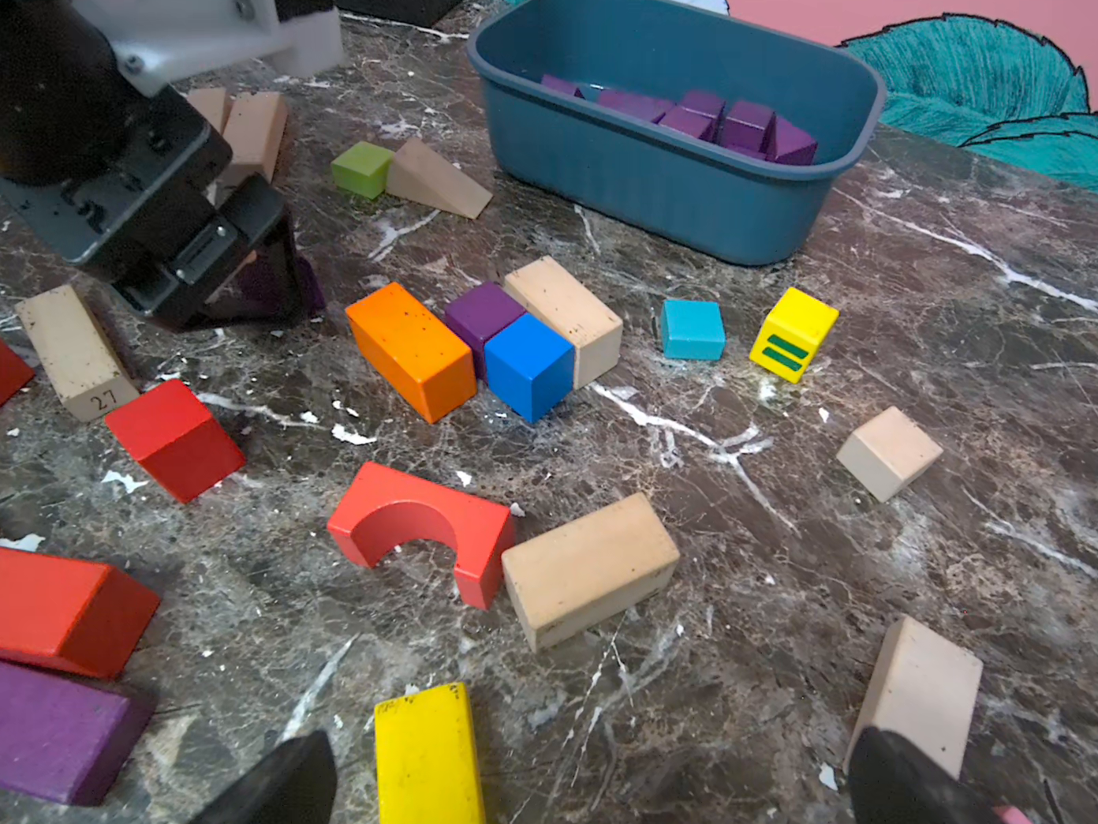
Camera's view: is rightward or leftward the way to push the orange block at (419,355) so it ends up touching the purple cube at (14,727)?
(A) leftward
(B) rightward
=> A
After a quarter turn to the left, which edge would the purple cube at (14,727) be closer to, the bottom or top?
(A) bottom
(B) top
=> A
